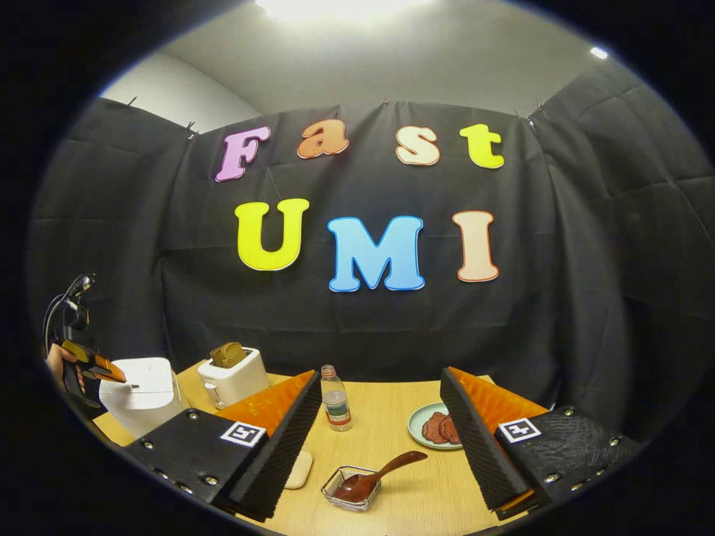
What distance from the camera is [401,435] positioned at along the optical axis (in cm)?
43.0

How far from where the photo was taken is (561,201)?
65.5 cm

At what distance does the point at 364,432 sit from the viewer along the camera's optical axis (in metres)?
0.456

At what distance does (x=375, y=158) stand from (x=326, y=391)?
2.976ft

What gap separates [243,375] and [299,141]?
1035 mm

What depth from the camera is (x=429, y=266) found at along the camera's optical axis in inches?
31.86

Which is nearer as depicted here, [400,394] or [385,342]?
[400,394]

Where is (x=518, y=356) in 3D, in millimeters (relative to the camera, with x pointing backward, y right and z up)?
(-717, 618, -394)

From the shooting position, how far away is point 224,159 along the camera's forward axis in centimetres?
88.5

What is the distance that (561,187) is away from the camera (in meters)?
0.654

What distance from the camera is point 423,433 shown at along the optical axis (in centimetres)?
41.1

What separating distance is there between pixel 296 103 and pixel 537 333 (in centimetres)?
280.3

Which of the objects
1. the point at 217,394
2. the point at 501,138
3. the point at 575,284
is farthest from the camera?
the point at 501,138

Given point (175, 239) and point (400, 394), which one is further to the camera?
point (175, 239)

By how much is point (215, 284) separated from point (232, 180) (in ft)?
1.713

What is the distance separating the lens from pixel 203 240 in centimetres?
89.4

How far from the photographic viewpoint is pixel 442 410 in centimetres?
49.0

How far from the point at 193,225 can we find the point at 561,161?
5.311 ft

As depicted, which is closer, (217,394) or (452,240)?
(217,394)

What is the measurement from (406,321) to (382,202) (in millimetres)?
491

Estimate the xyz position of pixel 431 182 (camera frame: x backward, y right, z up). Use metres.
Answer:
(-0.824, 0.273, 0.368)

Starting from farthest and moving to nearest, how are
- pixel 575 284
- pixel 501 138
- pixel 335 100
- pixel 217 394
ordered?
pixel 335 100
pixel 501 138
pixel 575 284
pixel 217 394

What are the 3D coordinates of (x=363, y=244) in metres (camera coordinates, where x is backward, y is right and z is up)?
(-0.846, 0.019, 0.094)
